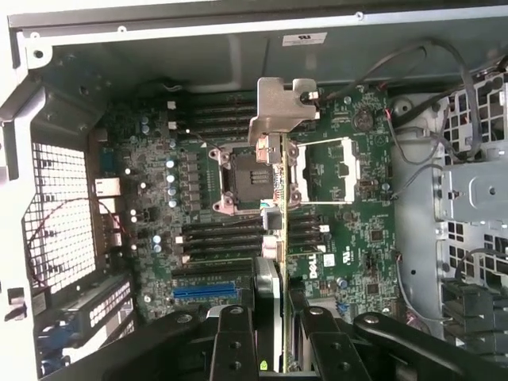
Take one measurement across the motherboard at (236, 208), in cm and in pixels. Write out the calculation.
Real size ≈ 28.6 cm
Edges: (122, 213), (392, 202)
Size in the image = √((392 − 122)² + (213 − 202)²) = 270 px
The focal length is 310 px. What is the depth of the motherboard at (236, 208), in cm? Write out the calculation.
Depth = focal length × real size ÷ size in the image = 310 × 28.6 ÷ 270 = 32.8 cm
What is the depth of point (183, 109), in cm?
32.4
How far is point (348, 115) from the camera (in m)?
0.332
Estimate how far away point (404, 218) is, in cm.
35.2
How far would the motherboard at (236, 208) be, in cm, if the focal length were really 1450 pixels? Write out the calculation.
Depth = focal length × real size ÷ size in the image = 1450 × 28.6 ÷ 270 = 153.6 cm
